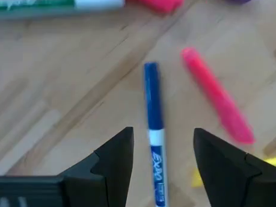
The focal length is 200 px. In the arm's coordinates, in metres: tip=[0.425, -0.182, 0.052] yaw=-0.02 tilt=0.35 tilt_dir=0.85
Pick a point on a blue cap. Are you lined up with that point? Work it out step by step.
Blue cap: at (153, 126)
Spot straight below the gripper: (155, 128)
Error right in the picture ≈ -0.001 m
Error up in the picture ≈ 0.001 m
Picture right, in the arm's axes = (cos(yaw), sin(yaw)) = (cos(-0.02), sin(-0.02)) = (1.000, -0.020)
Picture up, in the arm's axes = (-sin(yaw), cos(yaw)) = (0.020, 1.000)
Move = error right * picture right + error up * picture up = -0.001 * (1.000, -0.020) + 0.001 * (0.020, 1.000) = (-0.001, 0.001) m
Target = tip + move = (0.425, -0.182) + (-0.001, 0.001) = (0.424, -0.181) m
Distance to move = sqrt((-0.001)^2 + 0.001^2) = 0.001 m
Lined up (within 0.02 m)? 0.001 < 0.02, so yes
